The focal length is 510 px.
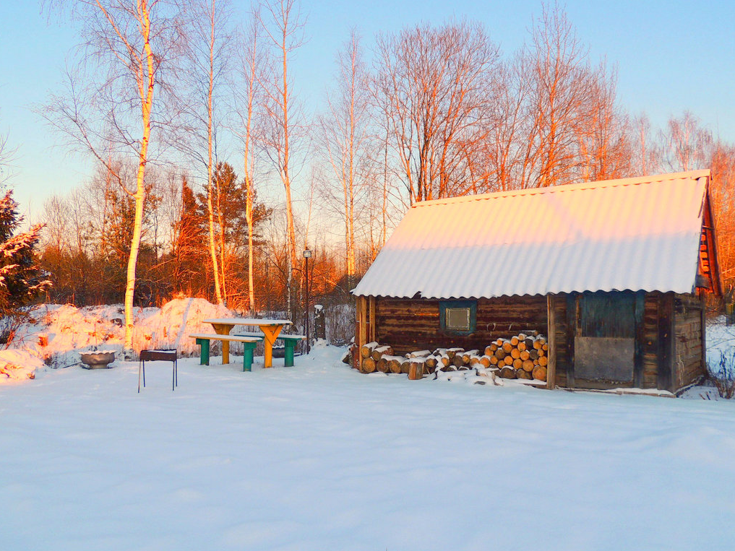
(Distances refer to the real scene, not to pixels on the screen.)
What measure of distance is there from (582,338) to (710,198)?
4652mm

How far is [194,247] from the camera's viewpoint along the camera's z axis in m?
25.6

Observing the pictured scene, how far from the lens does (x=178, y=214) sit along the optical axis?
35592 mm

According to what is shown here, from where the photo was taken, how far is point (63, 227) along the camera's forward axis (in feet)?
130

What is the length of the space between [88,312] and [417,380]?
17.0 metres

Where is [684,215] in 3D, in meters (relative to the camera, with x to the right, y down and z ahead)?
(6.57, -1.24, 10.52)

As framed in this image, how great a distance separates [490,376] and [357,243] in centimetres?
2323

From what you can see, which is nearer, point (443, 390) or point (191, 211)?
point (443, 390)

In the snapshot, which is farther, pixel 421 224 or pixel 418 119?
pixel 418 119

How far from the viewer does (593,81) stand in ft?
79.0

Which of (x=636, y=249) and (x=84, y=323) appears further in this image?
(x=84, y=323)

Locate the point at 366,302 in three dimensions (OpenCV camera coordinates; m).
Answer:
(-0.02, 0.71, 13.06)

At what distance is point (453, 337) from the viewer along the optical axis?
1210cm

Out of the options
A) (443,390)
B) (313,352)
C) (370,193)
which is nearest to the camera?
(443,390)

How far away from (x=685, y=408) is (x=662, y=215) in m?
4.48

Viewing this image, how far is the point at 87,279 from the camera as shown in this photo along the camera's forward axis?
28650mm

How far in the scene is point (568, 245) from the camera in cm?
1126

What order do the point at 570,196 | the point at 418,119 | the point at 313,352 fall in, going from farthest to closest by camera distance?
the point at 418,119 → the point at 313,352 → the point at 570,196

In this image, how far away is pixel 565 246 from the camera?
11280 millimetres

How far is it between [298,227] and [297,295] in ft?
32.6

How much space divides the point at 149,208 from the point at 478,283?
87.6ft

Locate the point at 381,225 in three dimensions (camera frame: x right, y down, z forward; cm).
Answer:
(86, -298, 3030)

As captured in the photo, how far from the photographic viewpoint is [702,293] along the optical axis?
1180cm
